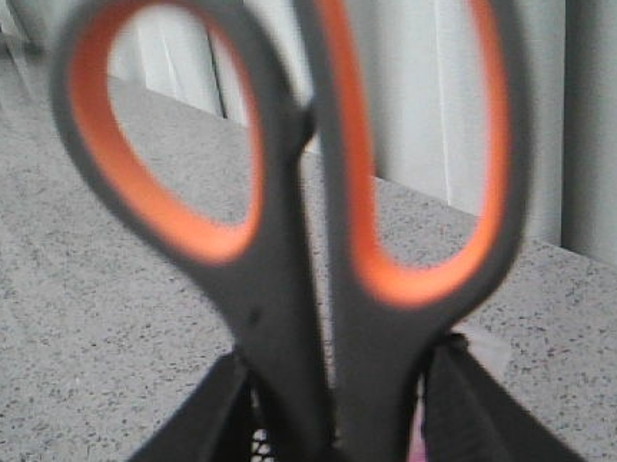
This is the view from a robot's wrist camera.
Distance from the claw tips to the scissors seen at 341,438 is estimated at 0.007 meters.
